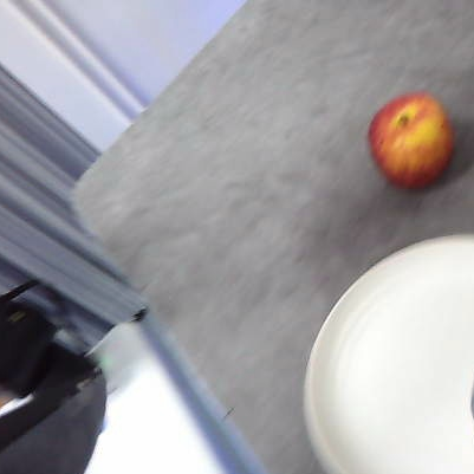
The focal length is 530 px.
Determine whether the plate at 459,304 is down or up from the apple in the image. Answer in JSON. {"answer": "down"}
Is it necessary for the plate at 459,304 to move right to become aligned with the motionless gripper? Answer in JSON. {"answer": false}
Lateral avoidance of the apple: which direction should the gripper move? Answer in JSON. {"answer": "left"}
